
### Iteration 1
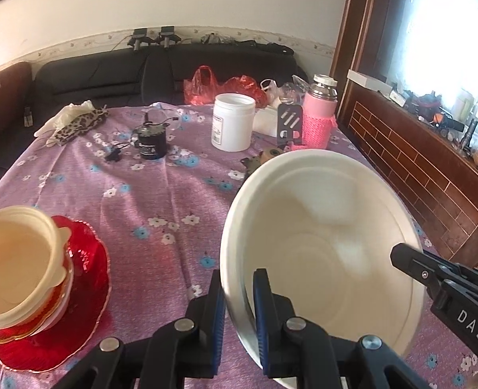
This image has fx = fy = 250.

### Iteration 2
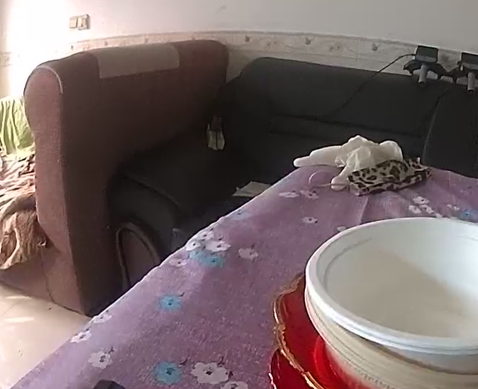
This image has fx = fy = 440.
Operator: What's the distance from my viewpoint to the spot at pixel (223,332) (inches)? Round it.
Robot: 14 in
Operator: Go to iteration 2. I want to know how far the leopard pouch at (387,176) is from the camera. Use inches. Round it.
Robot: 27 in
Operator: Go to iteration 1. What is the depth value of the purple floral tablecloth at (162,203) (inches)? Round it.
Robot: 14 in
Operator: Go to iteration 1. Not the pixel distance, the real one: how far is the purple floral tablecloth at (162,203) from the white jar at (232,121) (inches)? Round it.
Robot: 8 in
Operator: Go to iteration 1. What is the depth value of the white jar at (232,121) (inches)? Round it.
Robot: 18 in
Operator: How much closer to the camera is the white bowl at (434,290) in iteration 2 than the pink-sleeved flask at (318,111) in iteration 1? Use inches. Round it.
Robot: 7 in
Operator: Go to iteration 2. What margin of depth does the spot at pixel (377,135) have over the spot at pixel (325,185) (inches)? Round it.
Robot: 35 in
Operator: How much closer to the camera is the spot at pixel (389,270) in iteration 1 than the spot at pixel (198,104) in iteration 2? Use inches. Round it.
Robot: 66 in
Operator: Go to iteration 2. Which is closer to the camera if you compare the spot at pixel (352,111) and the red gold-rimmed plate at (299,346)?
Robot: the red gold-rimmed plate at (299,346)
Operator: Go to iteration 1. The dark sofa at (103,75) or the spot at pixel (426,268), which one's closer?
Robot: the spot at pixel (426,268)
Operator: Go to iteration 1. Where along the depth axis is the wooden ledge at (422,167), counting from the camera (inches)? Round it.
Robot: 32 in
